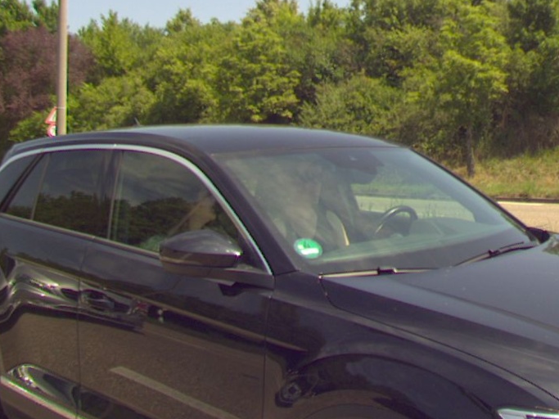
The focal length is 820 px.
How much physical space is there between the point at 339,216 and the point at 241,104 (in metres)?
29.3

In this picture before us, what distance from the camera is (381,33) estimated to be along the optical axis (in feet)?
116

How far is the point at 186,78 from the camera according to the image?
38255 mm

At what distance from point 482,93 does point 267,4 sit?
2981cm

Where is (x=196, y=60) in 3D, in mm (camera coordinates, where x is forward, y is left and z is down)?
(38992, 3874, -6900)

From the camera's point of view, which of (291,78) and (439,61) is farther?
(291,78)

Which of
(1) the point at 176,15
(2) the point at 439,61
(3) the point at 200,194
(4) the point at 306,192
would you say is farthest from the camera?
(1) the point at 176,15

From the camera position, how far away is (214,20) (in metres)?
49.0

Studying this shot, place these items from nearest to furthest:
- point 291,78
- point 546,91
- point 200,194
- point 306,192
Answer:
1. point 200,194
2. point 306,192
3. point 546,91
4. point 291,78

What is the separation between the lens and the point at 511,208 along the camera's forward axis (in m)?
3.66

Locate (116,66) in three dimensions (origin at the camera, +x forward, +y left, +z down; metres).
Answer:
(49.22, 9.62, -8.33)

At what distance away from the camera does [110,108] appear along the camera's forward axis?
44.9m

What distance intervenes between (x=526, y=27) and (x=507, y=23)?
3379mm

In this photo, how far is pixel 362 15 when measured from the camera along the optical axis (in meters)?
36.1

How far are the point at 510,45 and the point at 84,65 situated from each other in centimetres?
2806

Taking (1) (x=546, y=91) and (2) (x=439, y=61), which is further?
(2) (x=439, y=61)

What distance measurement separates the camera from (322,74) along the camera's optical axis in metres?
35.1

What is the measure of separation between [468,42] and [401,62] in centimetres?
623

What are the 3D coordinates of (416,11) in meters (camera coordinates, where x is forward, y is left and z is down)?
(34.45, -5.94, -8.30)

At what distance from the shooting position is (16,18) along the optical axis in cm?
5153

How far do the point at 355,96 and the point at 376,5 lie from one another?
17.8 ft

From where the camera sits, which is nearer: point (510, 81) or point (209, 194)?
point (209, 194)

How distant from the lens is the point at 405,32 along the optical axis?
3357 cm
